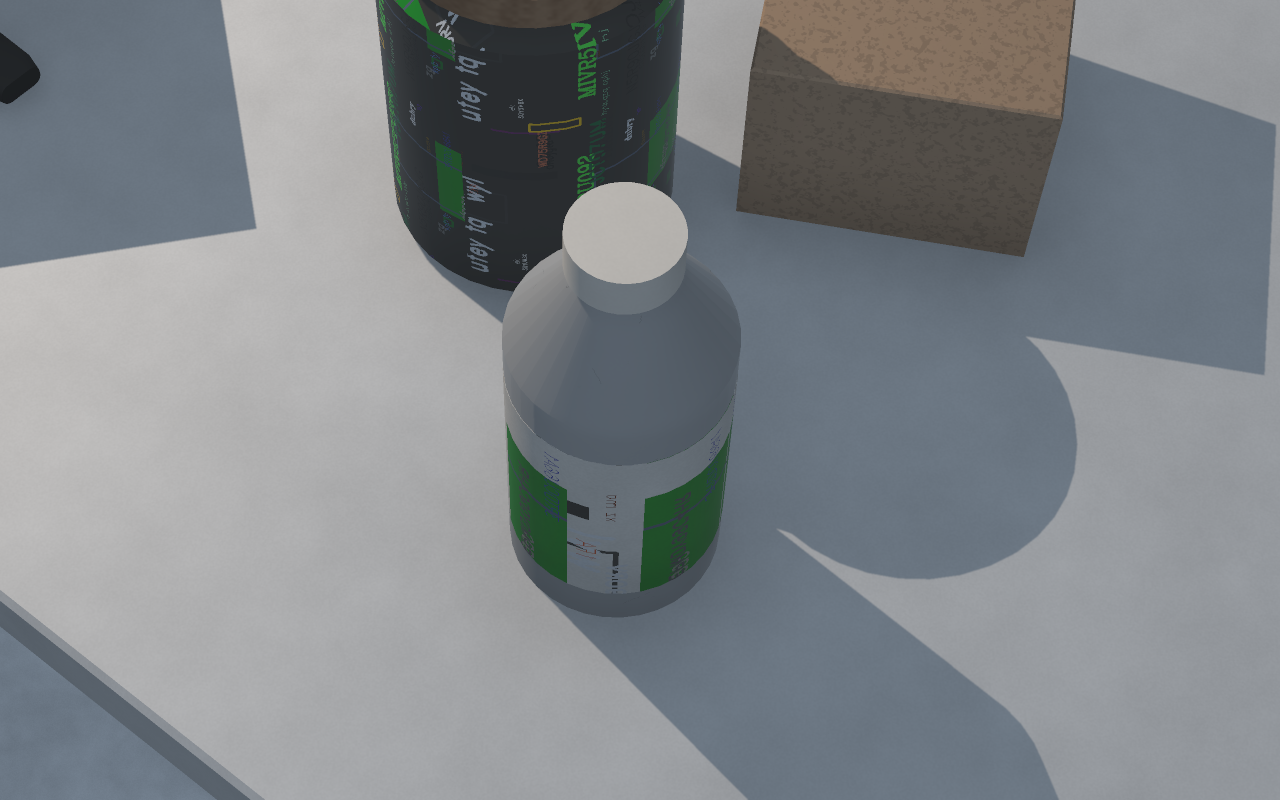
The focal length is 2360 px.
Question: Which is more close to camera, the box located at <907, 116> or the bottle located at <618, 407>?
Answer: The bottle

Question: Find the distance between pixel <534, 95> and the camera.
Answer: 0.641 m

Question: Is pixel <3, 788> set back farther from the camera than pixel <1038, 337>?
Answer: Yes

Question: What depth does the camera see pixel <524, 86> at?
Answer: 0.638 m

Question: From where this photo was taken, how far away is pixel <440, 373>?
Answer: 0.712 m

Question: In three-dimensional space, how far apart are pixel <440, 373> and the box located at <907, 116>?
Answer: 0.159 m

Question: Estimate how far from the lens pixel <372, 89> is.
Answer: 0.769 m

